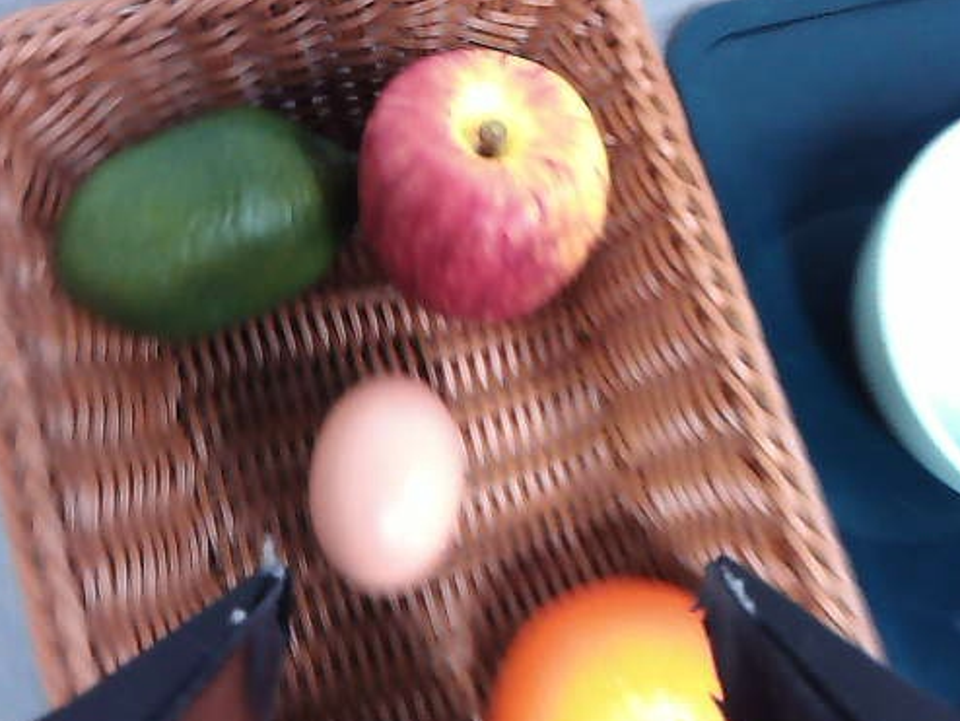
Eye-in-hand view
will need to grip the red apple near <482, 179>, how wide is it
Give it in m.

0.067 m

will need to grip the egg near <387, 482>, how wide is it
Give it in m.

0.043 m

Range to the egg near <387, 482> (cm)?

24.0 cm

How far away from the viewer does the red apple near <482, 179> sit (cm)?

22.3 cm

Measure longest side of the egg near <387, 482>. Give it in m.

0.062 m

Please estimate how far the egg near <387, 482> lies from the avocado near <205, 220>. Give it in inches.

3.3 in

